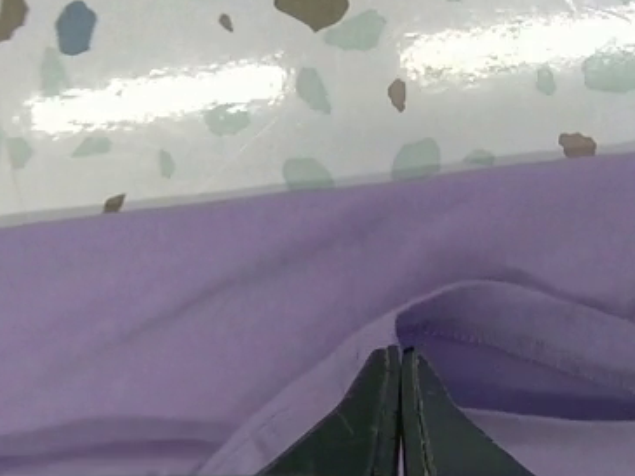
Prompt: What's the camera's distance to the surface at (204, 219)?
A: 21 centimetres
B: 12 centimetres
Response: A

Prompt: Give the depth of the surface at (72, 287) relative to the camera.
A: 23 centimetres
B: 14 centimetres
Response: A

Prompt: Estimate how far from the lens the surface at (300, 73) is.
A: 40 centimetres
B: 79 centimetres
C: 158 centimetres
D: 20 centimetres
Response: D

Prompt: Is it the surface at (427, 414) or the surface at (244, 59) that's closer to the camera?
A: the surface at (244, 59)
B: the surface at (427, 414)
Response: B

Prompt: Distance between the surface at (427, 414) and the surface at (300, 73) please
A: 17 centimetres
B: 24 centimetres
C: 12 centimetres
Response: C

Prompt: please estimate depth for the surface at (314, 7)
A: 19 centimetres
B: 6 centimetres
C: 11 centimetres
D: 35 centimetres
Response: A

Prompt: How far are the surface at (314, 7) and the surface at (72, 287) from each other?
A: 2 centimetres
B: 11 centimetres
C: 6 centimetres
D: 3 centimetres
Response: B

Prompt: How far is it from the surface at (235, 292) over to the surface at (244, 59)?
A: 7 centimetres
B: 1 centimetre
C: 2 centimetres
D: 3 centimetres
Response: A

